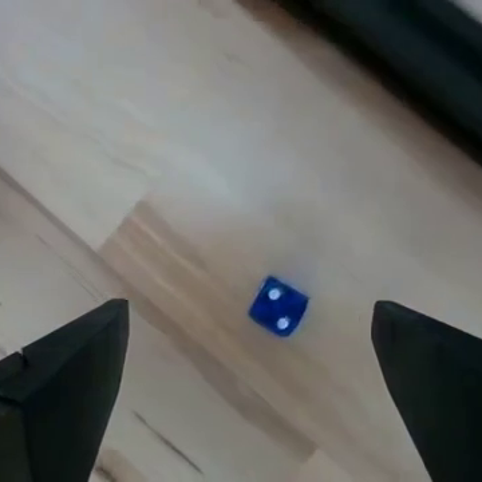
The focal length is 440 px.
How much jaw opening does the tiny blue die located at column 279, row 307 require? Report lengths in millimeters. 14 mm
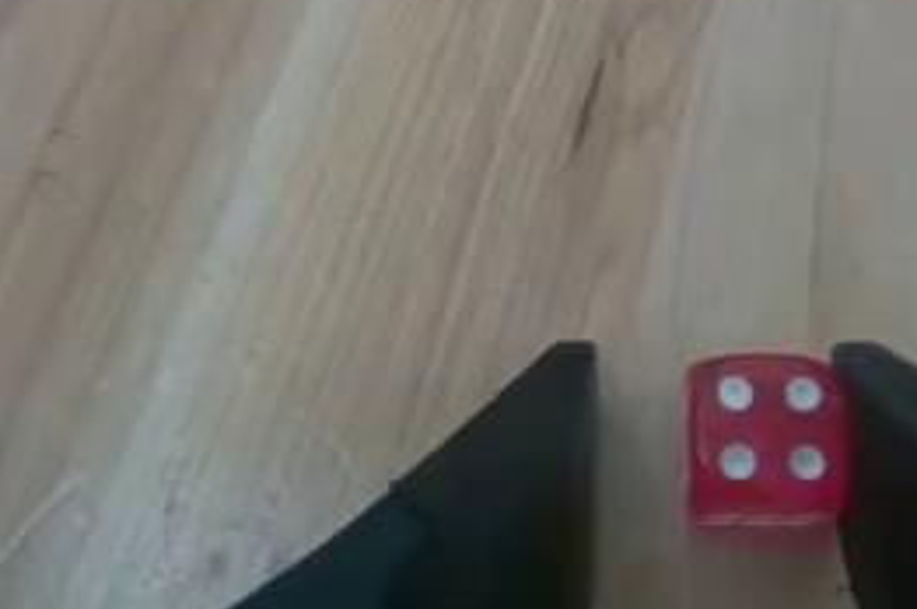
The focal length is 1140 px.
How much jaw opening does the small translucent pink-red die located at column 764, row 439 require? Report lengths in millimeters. 13 mm
